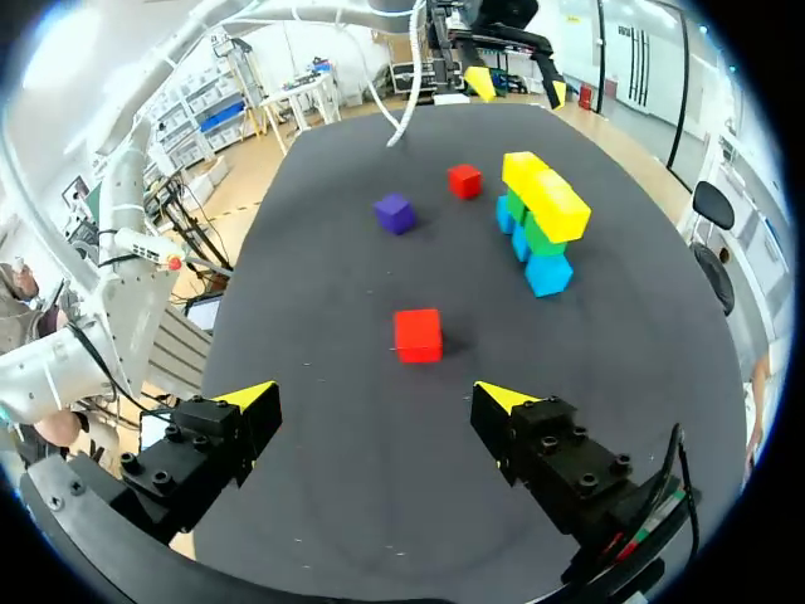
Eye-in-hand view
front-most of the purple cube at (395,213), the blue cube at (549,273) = The blue cube.
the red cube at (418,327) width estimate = 3.1 cm.
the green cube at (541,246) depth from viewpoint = 19.2 cm.
